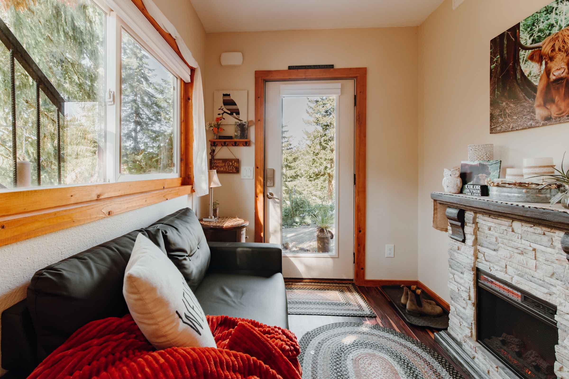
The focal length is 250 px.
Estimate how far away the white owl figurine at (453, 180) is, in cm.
171.2
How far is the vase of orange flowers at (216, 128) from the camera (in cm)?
260.2
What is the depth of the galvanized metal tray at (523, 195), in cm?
119.6
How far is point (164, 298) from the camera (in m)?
0.71
